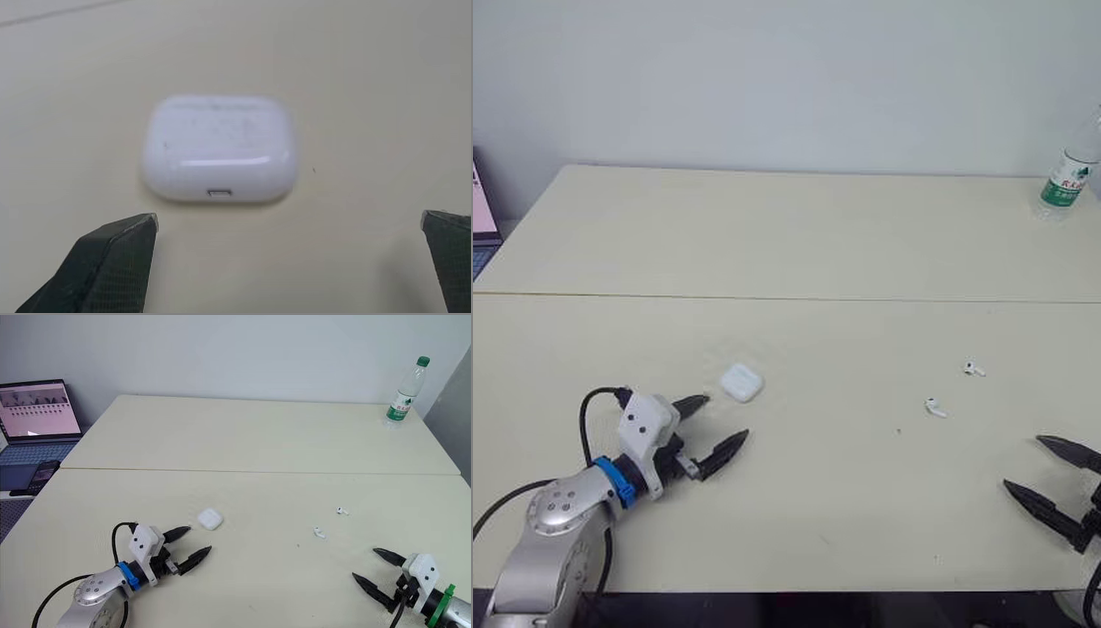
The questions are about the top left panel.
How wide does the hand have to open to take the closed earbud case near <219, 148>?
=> 5.1 cm, roughly.
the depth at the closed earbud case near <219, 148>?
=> The camera is 12.4 cm from the closed earbud case near <219, 148>.
